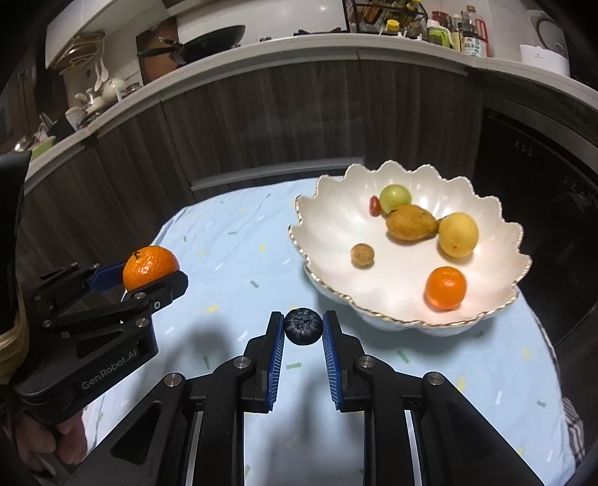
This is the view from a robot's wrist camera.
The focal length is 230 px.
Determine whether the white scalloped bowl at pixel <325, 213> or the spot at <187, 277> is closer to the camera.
the spot at <187, 277>
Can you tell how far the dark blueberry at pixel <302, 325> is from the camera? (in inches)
4.4 inches
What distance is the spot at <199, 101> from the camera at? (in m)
0.513 meters
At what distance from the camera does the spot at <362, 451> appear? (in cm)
13.1 centimeters
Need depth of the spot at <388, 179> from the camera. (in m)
0.336 meters
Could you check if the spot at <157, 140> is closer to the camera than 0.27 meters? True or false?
false
